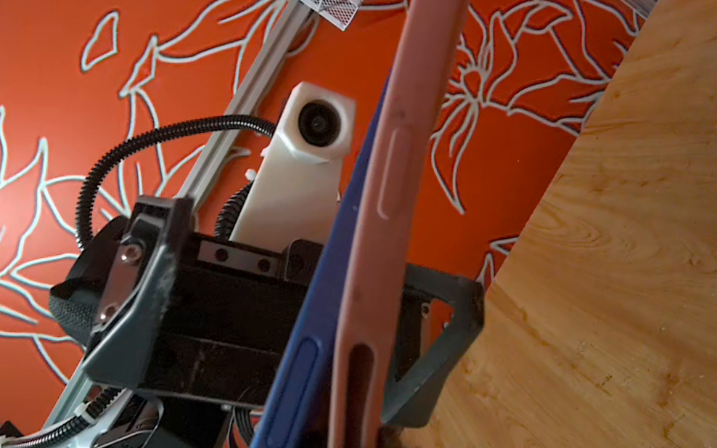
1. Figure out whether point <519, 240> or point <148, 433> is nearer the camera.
point <148, 433>
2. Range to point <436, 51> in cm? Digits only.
8.8
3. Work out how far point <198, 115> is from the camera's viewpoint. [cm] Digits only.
67.1
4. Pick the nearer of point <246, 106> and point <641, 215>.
point <641, 215>
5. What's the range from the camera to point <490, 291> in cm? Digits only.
69.0
